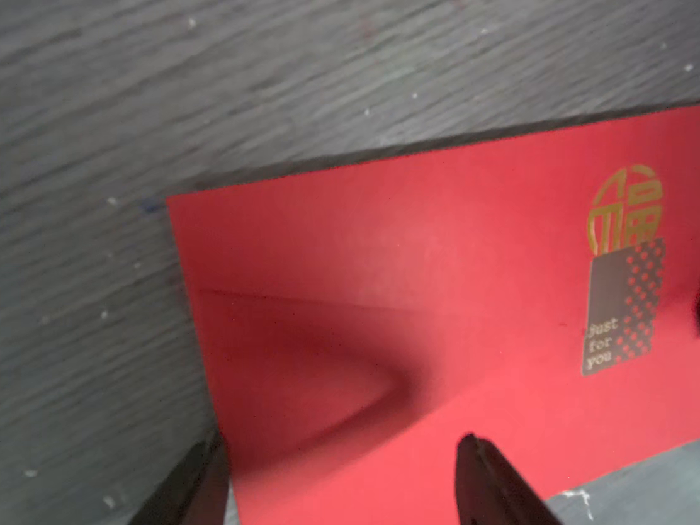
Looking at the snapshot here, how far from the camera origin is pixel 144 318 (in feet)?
0.268

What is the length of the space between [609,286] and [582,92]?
5.0 centimetres

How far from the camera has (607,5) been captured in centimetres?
9.1

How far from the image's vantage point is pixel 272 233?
84 millimetres

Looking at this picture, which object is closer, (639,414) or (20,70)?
(20,70)

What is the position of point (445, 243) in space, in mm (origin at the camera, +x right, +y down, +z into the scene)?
(22, -4, 97)

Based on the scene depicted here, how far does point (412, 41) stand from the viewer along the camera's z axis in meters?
0.081

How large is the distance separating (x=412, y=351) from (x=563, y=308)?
0.044 meters

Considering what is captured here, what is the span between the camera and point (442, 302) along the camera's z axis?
102mm

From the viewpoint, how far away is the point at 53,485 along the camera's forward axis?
87mm

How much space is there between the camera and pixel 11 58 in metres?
0.061

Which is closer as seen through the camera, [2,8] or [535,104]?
[2,8]

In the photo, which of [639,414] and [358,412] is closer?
[358,412]

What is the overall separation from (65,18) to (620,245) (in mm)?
131

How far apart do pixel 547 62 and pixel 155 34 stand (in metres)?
0.079

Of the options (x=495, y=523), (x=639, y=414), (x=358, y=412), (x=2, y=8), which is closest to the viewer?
(x=2, y=8)

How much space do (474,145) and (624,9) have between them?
1.76 inches

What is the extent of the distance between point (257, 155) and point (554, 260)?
7.8cm

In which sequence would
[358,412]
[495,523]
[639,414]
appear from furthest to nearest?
1. [639,414]
2. [358,412]
3. [495,523]

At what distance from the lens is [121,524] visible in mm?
95

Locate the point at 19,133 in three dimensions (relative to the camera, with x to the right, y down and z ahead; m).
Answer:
(-0.054, -0.020, 0.065)

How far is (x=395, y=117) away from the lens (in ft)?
0.277

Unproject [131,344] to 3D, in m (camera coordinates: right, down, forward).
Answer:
(-0.043, 0.015, 0.083)
